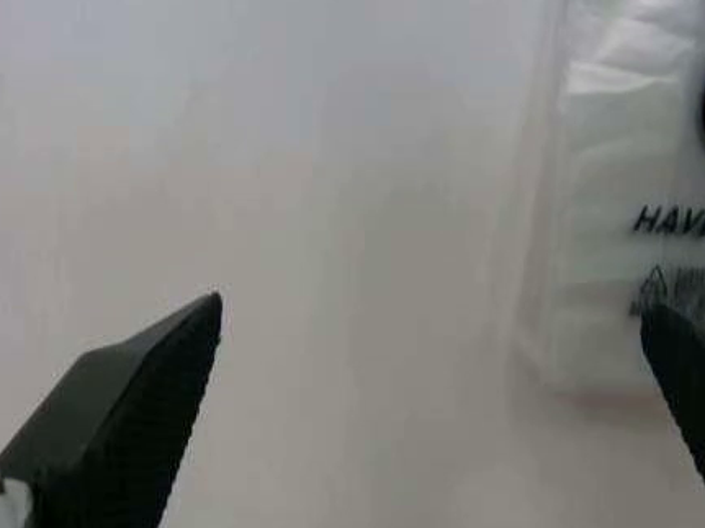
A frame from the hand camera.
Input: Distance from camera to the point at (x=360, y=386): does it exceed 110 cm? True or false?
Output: false
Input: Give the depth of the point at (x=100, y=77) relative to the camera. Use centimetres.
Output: 45
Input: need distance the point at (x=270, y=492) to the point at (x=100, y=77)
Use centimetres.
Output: 33
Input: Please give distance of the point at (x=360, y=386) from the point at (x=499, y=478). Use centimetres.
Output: 16
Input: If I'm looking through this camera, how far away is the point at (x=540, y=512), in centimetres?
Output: 52
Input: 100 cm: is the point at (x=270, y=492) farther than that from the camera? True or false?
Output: false
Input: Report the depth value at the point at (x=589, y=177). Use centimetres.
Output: 41
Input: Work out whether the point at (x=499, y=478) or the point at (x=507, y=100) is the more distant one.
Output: point at (x=499, y=478)
